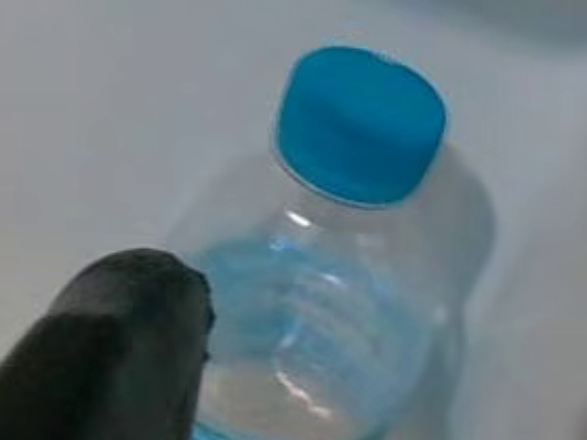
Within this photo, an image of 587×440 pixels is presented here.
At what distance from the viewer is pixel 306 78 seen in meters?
0.148

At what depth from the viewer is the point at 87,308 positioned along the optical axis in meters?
0.081

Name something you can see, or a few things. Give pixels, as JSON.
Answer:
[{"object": "blue cap", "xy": [360, 127]}]

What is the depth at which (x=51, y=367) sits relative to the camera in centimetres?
7.3

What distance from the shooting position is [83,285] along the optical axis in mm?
87
